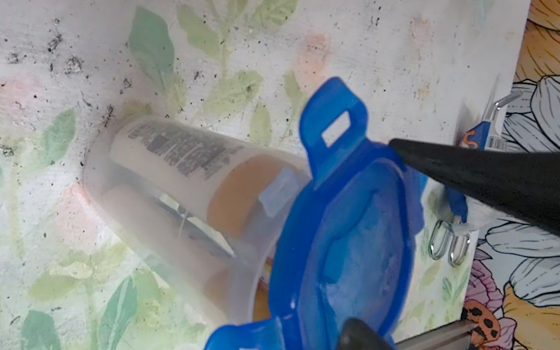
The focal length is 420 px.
The z-distance from the camera to the surface at (537, 295) is 0.780 metres.
The estimated depth of the surface at (405, 126) from the camera is 0.521 metres.
In terms of distance to the camera, between the lid at (344, 258) and the surface at (547, 330) the larger belongs to the surface at (547, 330).
The surface at (535, 288) lies at roughly 0.782 metres from the camera.
Straight-line distance, the surface at (116, 28) to the lid at (344, 258): 0.165 metres.
In this photo, of the surface at (105, 328) and the surface at (548, 159), the one closer to the camera is the surface at (548, 159).
The image puts the surface at (116, 28) at a depth of 0.225 metres.
